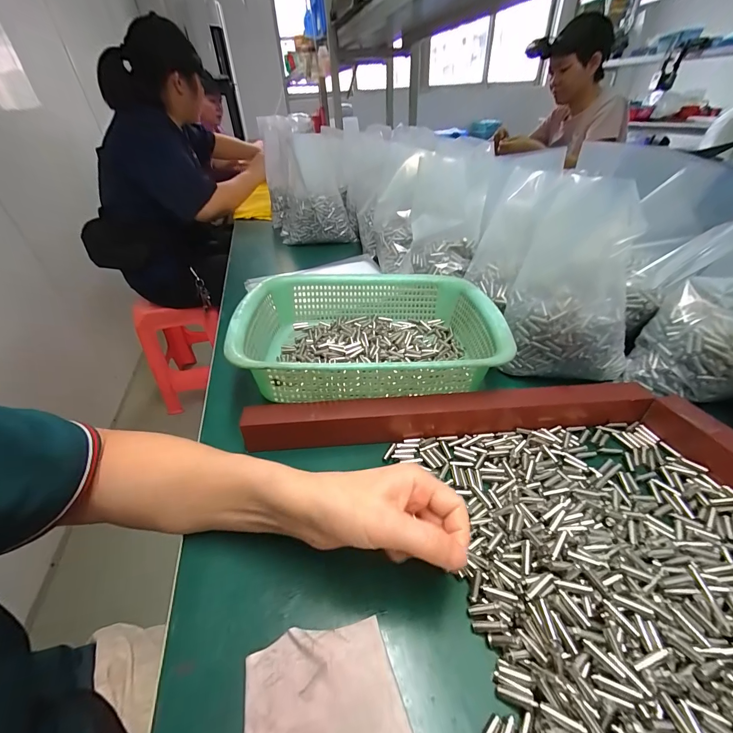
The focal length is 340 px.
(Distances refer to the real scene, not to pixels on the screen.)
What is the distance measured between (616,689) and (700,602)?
0.084 metres

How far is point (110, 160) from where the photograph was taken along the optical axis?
930 millimetres

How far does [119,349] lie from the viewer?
1480 millimetres

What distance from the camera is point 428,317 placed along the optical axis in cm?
51.1

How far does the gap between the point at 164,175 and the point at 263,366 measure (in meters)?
0.941

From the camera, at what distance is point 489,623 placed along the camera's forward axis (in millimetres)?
213

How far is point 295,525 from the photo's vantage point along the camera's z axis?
219mm

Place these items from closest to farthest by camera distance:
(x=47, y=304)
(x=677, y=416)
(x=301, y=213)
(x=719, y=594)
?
(x=719, y=594) → (x=677, y=416) → (x=301, y=213) → (x=47, y=304)

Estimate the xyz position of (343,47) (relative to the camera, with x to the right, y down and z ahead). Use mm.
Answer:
(-80, -1113, 1183)

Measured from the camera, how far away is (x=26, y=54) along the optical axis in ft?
4.428

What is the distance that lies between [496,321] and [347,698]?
0.342 metres

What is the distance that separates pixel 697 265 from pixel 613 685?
1.260 ft

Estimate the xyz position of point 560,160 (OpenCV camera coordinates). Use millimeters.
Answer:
(253, -269, 442)

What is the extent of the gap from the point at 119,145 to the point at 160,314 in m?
0.535

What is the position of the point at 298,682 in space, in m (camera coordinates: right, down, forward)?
(-0.039, 0.181, 0.196)

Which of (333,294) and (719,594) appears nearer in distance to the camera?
(719,594)

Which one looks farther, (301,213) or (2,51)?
(2,51)

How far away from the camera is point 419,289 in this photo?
1.606 feet

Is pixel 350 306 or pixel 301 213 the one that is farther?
pixel 301 213

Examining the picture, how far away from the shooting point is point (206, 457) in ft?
0.850

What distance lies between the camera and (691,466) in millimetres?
301

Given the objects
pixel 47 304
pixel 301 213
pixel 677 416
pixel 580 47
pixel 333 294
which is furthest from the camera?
pixel 47 304

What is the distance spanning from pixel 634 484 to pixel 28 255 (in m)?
1.749
